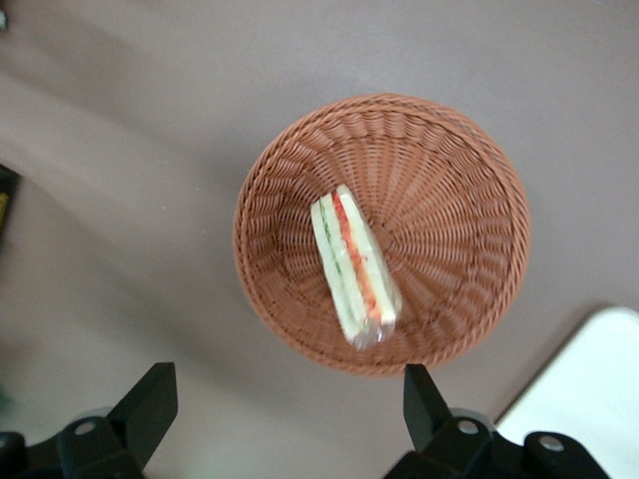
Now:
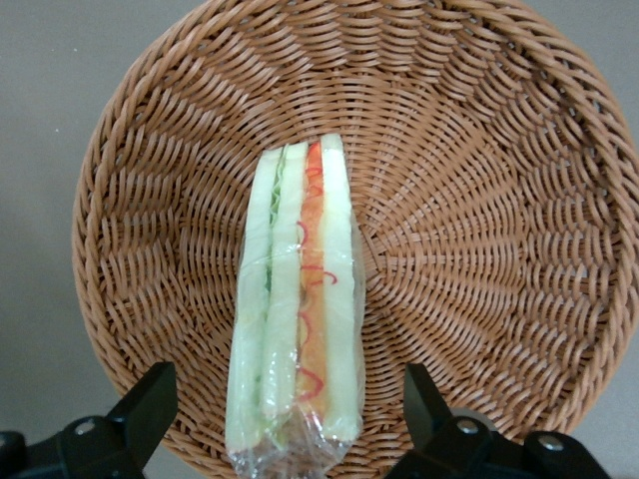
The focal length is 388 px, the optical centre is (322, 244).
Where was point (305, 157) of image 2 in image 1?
[332, 202]
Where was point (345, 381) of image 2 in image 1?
[384, 298]
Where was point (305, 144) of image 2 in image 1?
[330, 195]
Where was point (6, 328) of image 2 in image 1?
[215, 339]
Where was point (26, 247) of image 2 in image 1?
[210, 295]
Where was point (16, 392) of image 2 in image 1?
[232, 370]
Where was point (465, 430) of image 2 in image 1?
on the gripper
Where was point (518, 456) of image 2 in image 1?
on the gripper
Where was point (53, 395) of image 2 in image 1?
[250, 365]
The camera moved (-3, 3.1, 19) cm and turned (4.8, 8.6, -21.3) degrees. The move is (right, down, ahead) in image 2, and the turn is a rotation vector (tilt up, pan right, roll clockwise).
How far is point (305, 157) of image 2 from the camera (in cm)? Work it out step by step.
In image 1: (332, 202)
Lens distortion: small
Corrected for the turn = (332, 202) rotated by (-4.8, -8.6, 21.3) degrees = (284, 230)
Shift in y = 230 − 157 = 73 px
Pixels from centre = 230 − 244 = -14 px
Depth = (focal length × move down − pixels from centre × move ahead) ÷ shift = (388 × 3.1 − (-14) × 19) ÷ 73 = (1202.8 − (-266)) ÷ 73 = 1468.8 ÷ 73 = 20.1 cm
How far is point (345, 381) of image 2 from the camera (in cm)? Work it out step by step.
In image 1: (384, 298)
Lens distortion: small
Corrected for the turn = (384, 298) rotated by (-4.8, -8.6, 21.3) degrees = (297, 339)
Shift in x = 297 − 345 = -48 px
Pixels from centre = 297 − 322 = -25 px
Depth = (focal length × move right − pixels from centre × move ahead) ÷ shift = (388 × (-3) − (-25) × 19) ÷ (-48) = (-1164 − (-475)) ÷ (-48) = -689 ÷ (-48) = 14.4 cm
